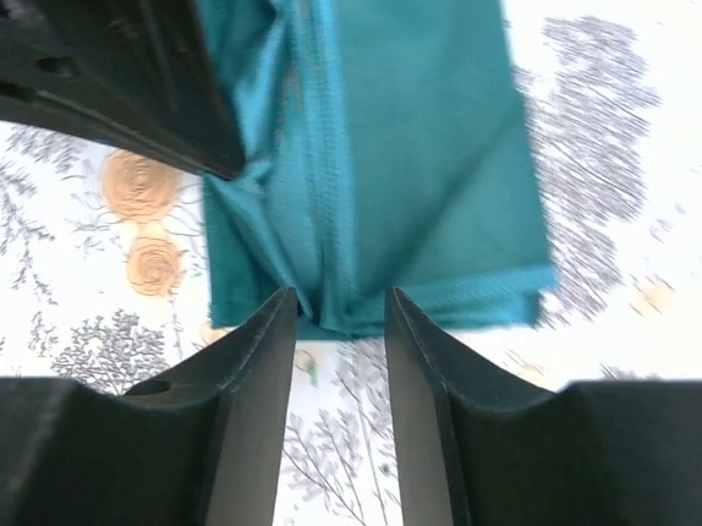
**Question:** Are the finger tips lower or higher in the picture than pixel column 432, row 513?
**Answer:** higher

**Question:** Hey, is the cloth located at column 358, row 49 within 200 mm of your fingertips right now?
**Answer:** yes

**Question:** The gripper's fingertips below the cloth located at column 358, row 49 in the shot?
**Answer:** yes

